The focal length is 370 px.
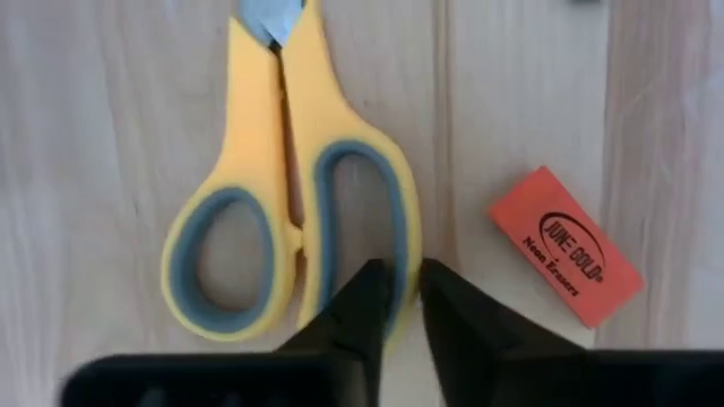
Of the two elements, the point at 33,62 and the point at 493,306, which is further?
the point at 33,62

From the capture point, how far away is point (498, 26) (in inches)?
3.87

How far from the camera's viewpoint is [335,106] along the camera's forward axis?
9.6cm

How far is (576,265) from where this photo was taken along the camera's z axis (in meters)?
0.100

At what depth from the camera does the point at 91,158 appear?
108 mm

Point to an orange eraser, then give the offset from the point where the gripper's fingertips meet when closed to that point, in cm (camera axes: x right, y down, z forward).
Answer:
(565,245), offset (4.4, -0.9, -1.1)

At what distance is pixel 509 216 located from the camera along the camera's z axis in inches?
3.89

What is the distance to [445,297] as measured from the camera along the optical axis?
0.078 metres

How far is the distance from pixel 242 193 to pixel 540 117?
0.279ft

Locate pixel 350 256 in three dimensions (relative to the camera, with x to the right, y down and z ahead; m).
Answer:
(-0.004, 0.014, 0.109)

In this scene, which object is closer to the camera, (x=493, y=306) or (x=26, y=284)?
(x=493, y=306)

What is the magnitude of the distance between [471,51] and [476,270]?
6.2 centimetres

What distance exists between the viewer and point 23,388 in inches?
4.73

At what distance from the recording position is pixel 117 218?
11.0cm

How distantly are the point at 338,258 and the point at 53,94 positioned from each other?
0.314ft

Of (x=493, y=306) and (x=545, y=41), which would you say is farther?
(x=545, y=41)

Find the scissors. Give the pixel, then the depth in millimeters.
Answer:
(289, 192), 105 millimeters

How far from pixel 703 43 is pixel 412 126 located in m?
0.080

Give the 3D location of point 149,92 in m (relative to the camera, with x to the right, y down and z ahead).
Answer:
(-0.062, -0.033, 0.104)
